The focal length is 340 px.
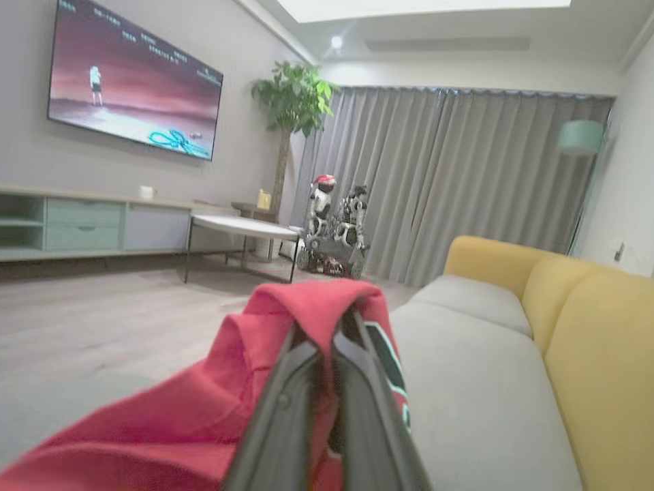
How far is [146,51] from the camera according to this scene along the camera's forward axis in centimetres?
226.5

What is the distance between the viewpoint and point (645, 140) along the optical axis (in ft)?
6.09

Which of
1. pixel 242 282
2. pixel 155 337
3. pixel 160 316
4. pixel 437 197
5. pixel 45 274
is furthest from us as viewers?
pixel 437 197

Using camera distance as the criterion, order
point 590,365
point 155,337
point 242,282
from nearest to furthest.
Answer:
point 590,365, point 155,337, point 242,282

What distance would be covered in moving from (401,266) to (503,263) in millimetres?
1326

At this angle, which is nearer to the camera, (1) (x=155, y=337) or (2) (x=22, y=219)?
(1) (x=155, y=337)

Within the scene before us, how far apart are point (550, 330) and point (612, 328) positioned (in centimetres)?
66.1

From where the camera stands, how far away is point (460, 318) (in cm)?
133.0

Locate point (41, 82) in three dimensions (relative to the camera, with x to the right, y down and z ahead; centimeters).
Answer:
(-159.1, -91.1, 186.8)

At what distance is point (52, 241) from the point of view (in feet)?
5.85

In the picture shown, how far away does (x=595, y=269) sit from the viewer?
1333mm

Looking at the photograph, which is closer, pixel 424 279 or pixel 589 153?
pixel 589 153

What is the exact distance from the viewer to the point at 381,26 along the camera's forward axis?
3.25m

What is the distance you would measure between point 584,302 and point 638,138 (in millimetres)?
1647

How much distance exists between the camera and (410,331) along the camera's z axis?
3.423ft

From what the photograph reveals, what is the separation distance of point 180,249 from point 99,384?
2161 millimetres

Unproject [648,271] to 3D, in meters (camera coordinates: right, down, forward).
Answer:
(1.335, 0.107, 1.357)

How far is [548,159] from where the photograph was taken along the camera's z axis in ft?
10.29

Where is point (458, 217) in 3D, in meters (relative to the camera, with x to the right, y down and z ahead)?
(1.343, -0.285, 3.480)

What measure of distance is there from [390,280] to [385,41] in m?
2.47

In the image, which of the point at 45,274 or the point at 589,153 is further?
the point at 589,153

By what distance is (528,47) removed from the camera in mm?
3063

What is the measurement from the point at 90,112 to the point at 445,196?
120.63 inches
